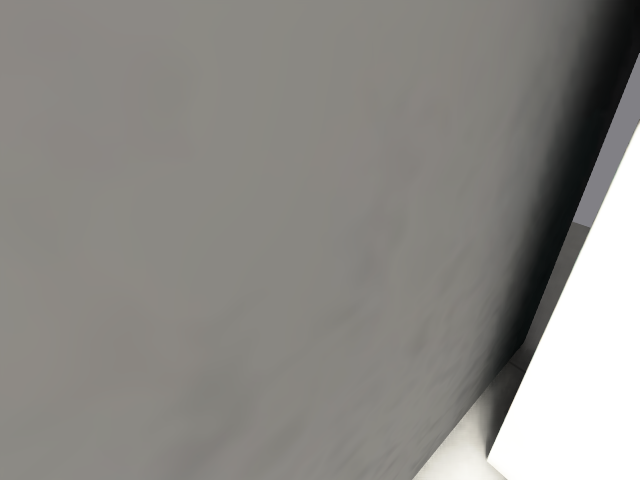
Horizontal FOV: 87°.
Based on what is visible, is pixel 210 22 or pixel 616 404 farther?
pixel 616 404

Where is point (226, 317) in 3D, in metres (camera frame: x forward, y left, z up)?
(0.112, 0.031, -0.026)

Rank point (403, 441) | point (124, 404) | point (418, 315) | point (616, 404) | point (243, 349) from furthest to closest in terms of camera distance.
point (403, 441), point (616, 404), point (418, 315), point (243, 349), point (124, 404)

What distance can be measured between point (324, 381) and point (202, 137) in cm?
13.8

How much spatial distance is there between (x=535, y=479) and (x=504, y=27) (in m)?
0.457

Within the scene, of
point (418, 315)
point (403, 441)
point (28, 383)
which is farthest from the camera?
point (403, 441)

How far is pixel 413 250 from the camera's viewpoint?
176 mm

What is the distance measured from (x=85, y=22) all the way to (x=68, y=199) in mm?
33

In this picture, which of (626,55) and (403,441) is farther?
(403,441)

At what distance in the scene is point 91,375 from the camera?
0.090 metres

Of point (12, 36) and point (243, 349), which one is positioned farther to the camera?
point (243, 349)

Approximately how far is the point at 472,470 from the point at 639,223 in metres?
0.413

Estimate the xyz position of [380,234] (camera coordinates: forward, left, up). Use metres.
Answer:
(0.150, -0.027, 0.002)

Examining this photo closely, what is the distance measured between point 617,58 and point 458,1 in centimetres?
22.6

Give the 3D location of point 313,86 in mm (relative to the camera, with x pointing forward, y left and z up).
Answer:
(96, 2, 43)

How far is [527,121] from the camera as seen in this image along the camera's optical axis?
7.82 inches

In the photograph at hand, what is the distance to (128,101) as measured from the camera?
0.070 metres

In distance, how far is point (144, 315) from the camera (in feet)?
0.304

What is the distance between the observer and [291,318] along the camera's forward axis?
135mm

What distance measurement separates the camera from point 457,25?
0.124 m

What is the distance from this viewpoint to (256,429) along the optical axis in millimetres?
153

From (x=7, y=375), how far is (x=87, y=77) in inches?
2.69

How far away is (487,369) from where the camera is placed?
45.5cm
